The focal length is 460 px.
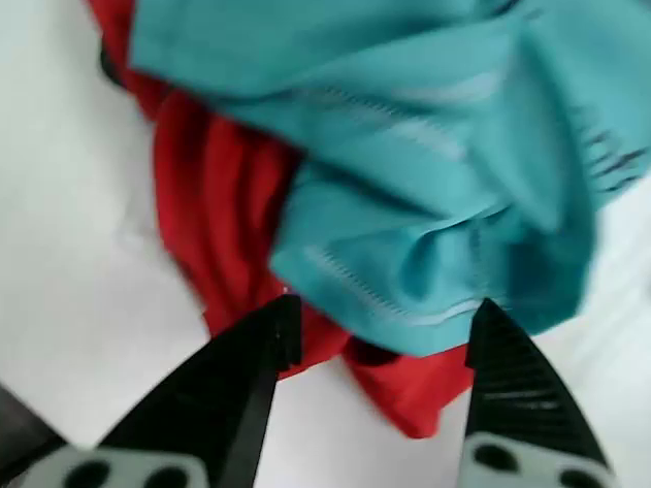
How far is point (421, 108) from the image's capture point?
0.124m

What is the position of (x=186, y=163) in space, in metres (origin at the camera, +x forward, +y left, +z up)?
(0.181, 0.054, 0.031)

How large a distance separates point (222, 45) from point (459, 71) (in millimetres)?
69

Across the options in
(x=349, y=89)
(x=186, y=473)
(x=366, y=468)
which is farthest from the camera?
(x=366, y=468)

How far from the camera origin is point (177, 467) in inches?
2.86

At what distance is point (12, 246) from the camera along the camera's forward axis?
0.840 ft

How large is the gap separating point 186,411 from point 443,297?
0.350 ft

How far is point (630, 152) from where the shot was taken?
0.463 ft

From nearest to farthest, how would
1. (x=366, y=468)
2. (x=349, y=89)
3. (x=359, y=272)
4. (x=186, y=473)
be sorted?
(x=186, y=473), (x=349, y=89), (x=359, y=272), (x=366, y=468)

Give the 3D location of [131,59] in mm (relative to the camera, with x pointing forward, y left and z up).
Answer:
(150, 62, 59)

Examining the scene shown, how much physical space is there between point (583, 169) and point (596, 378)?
10.6 cm

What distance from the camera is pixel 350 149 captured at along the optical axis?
0.130 meters

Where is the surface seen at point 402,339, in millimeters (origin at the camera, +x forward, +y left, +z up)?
(166, -28, -34)

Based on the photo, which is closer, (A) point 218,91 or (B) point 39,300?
(A) point 218,91

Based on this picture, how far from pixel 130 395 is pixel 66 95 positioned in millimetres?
162

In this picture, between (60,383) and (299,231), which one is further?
(60,383)

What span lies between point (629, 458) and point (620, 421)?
17mm

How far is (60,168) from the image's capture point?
249 millimetres

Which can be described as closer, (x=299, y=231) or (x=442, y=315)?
(x=299, y=231)

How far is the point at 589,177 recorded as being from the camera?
146mm

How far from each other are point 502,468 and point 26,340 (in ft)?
0.874

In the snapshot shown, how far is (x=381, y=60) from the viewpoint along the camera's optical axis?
120 mm

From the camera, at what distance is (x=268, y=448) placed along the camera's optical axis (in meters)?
0.232
